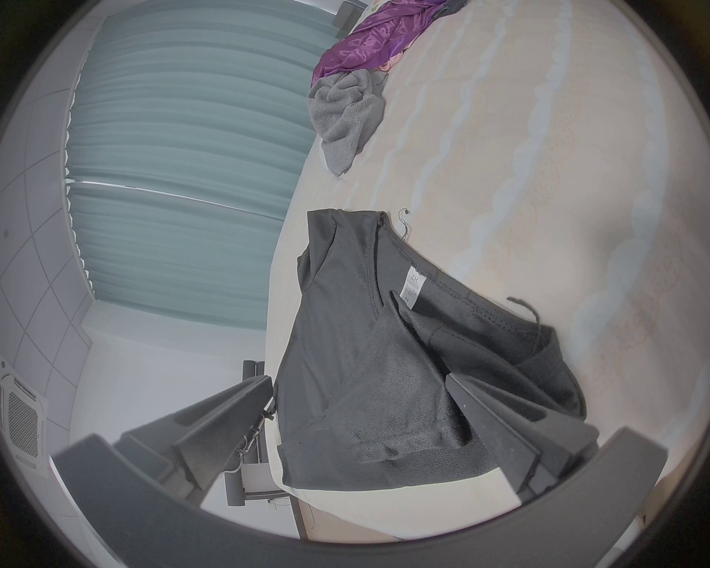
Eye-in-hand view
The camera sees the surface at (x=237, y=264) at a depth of 170.2 cm.
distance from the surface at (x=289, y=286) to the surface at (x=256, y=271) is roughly 146.7 cm
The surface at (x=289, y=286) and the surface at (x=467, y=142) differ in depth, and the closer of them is the surface at (x=467, y=142).
